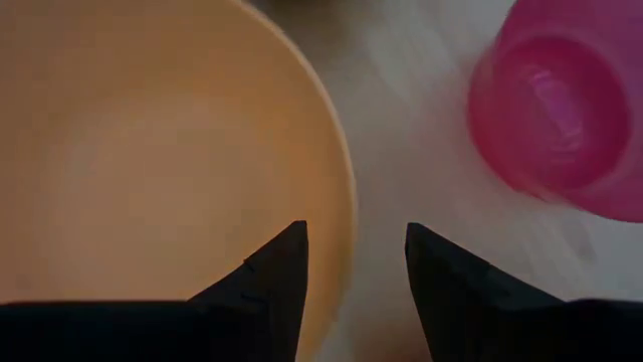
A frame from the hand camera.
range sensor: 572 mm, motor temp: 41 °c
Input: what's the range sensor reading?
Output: the range sensor reads 572 mm.
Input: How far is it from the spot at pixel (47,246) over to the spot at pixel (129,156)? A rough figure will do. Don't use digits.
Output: six centimetres
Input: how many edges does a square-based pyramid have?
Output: eight edges
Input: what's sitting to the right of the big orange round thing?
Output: a pink cup-like container is to the right of it.
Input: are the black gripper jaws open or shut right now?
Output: open, with a gap between
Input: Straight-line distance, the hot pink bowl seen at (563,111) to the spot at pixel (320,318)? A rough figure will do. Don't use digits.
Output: eighteen centimetres
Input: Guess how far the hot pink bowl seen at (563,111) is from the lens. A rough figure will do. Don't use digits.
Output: eighteen centimetres
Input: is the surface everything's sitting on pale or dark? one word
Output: pale
